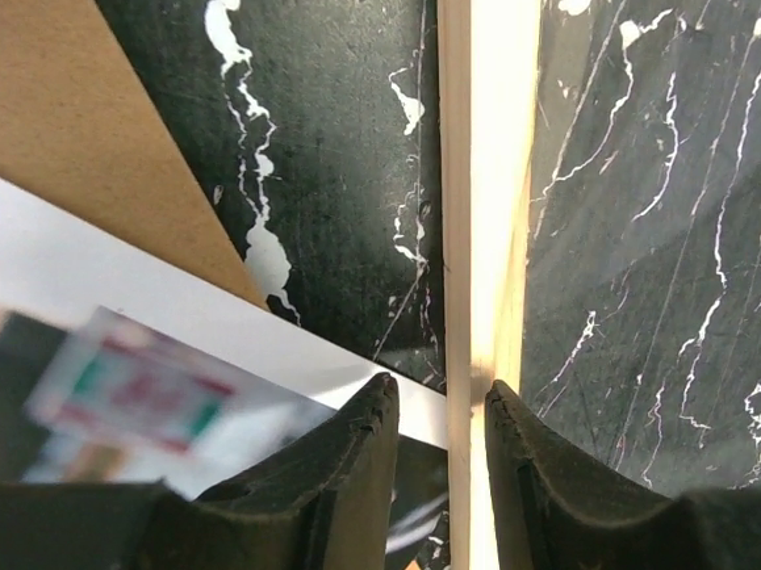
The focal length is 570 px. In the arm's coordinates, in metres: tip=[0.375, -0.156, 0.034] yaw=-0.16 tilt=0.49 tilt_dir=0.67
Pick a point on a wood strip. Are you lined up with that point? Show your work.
Wood strip: at (488, 24)
Where the gripper would land: (419, 351)
Error right in the image ≈ 0.014 m
Error up in the image ≈ 0.084 m
Image right, in the arm's axes = (cos(yaw), sin(yaw)) = (cos(-0.16), sin(-0.16)) = (0.987, -0.159)
Image up, in the arm's axes = (-sin(yaw), cos(yaw)) = (0.159, 0.987)
Move = error right × image right + error up × image up = 0.014 × (0.987, -0.159) + 0.084 × (0.159, 0.987) = (0.027, 0.081) m
Target = tip + move = (0.375, -0.156) + (0.027, 0.081) = (0.402, -0.075) m
Distance to move = √(0.027² + 0.081²) = 0.085 m
Lined up (within 0.02 m)? 0.085 ≥ 0.02, so no
